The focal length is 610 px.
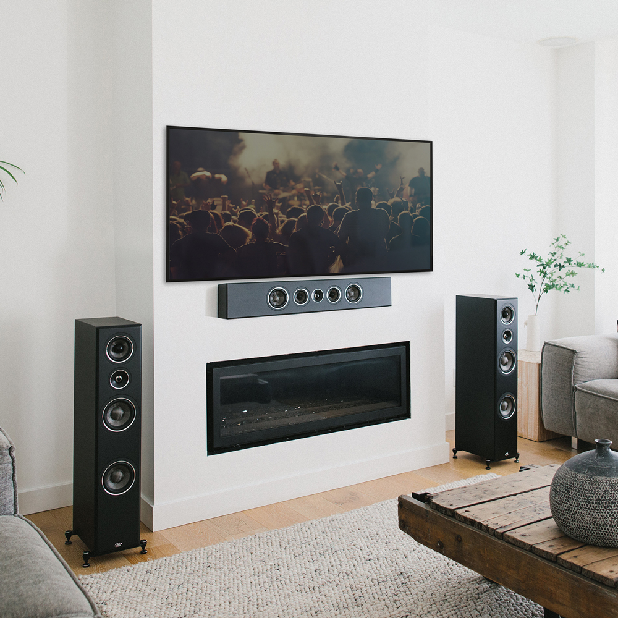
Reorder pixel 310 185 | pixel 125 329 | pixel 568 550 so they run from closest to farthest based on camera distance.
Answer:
pixel 568 550, pixel 125 329, pixel 310 185

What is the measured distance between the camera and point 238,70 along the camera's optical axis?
9.21 ft

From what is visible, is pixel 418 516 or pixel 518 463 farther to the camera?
pixel 518 463

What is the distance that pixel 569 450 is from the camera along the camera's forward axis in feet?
12.1

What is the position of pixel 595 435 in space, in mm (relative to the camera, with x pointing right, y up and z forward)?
(1563, -693, 3350)

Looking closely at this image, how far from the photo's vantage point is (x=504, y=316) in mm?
3406

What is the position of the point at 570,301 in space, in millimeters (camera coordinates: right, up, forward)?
(1967, 53, 4613)

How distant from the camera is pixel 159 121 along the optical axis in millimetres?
2631

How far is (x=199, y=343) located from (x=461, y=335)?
161 centimetres

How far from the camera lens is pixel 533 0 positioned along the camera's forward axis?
11.7ft

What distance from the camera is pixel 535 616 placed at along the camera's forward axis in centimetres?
203

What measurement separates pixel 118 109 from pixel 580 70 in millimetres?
3335

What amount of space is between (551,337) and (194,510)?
3136 mm

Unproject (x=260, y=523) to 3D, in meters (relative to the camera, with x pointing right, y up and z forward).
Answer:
(-0.22, -0.96, 2.77)

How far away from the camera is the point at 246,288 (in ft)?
9.29

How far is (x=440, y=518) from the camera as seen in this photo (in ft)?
6.31

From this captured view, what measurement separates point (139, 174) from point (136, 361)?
0.87 metres

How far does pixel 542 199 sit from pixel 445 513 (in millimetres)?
3294

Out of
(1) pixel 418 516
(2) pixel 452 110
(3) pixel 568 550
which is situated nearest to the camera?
(3) pixel 568 550

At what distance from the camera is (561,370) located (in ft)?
11.8

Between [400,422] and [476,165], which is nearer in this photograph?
[400,422]

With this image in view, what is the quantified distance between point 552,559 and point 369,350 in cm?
175

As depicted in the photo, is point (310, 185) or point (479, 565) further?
point (310, 185)
